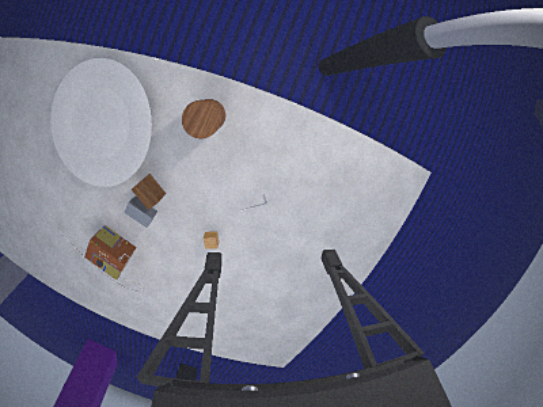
Of the box located at (109, 251) and the plate located at (101, 122), the shallower in depth is the plate.
From the viewpoint of this photo, point (422, 102) is 1.134m away.
Between the block located at (148, 191) and point (496, 71), the object deeper in the scene is point (496, 71).
Of the cylinder located at (202, 118) and the cube located at (211, 240), the camera is closer to the cylinder.
